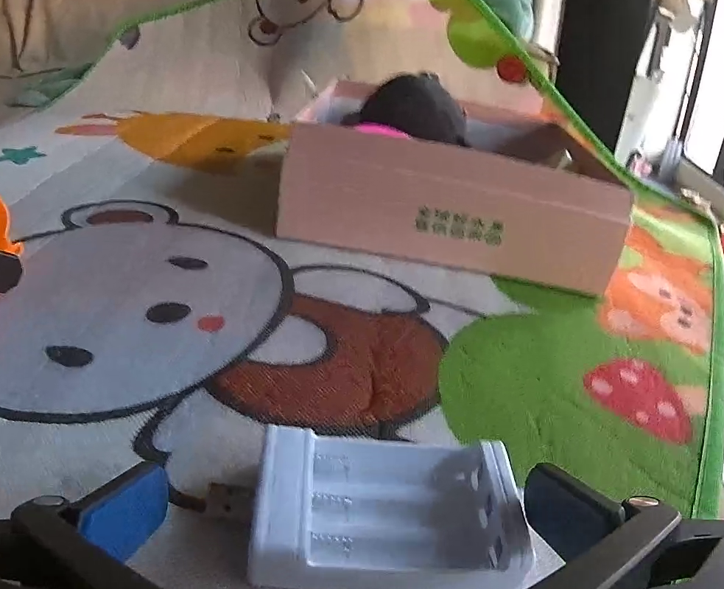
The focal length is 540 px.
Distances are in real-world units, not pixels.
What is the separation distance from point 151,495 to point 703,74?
416.6cm

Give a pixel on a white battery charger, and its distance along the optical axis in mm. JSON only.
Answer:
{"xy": [384, 521], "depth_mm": 128}

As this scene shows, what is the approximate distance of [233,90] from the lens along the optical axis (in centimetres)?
82.8

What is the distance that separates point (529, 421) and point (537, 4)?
0.988 meters

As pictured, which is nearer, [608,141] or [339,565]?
[339,565]

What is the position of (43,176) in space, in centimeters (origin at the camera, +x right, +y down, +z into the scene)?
(-24.0, -9.4, 36.2)

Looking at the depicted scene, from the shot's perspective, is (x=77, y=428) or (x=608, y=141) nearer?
(x=77, y=428)

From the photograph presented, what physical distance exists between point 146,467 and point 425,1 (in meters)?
0.731

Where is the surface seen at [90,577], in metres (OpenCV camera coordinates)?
(-0.037, 0.038, 0.060)

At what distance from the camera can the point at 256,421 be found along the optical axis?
0.187 m

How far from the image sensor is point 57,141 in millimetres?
431

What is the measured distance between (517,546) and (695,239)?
0.464 m

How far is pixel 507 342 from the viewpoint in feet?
0.842

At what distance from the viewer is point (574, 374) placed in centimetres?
24.1

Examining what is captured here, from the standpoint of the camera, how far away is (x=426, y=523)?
0.421 ft

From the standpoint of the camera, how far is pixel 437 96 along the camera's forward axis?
14.24 inches

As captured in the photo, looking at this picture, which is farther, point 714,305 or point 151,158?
point 151,158

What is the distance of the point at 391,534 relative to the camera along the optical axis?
0.125 metres
